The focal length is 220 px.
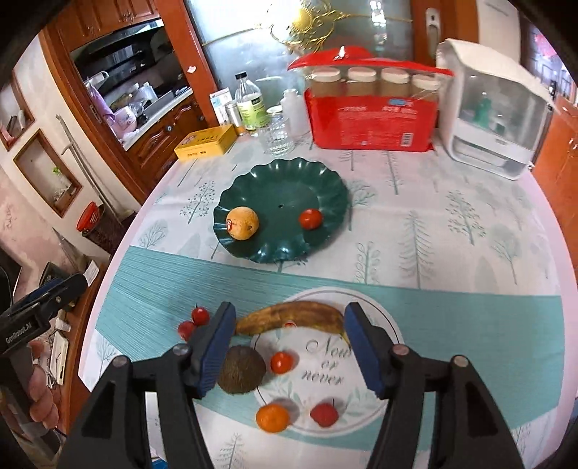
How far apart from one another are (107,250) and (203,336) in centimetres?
156.0

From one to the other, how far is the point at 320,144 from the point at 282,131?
9.4 cm

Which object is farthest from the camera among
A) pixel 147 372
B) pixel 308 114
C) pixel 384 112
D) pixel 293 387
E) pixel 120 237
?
pixel 120 237

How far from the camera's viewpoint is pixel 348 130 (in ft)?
1.35

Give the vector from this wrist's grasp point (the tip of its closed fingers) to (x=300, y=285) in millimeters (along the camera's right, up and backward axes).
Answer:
(13, -17, -184)

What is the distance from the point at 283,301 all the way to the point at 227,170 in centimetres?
36.5

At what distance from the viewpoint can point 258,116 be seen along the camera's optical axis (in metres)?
0.53

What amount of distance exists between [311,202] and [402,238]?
169 mm

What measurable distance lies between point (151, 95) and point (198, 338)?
1855 mm

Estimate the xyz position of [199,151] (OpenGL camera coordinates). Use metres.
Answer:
(-0.265, 0.284, -0.562)

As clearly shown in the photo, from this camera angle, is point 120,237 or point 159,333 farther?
point 120,237

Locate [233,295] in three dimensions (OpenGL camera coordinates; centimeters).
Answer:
(-8.7, -7.2, -32.4)

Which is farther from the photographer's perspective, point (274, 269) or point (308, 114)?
point (308, 114)

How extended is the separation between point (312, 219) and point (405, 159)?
0.28 meters

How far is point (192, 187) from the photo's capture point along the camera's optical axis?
503 mm

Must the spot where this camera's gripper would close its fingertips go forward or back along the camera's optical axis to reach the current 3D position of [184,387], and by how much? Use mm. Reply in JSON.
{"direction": "back", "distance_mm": 72}

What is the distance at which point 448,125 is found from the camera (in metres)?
0.35

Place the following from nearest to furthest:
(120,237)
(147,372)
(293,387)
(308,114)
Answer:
(147,372) < (293,387) < (308,114) < (120,237)

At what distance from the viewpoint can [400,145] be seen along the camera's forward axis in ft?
1.37

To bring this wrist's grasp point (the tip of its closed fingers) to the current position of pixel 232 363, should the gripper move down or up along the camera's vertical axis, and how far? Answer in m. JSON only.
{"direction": "down", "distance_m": 0.091}

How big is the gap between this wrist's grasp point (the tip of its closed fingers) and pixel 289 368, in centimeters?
15.8

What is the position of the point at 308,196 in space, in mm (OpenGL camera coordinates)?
(34, 94, -393)

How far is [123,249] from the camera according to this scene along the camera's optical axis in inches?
17.69

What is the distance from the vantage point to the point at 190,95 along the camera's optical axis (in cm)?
138.4

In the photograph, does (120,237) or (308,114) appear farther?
(120,237)

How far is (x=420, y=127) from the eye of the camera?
1.173ft

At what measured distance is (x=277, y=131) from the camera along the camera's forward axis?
0.46 m
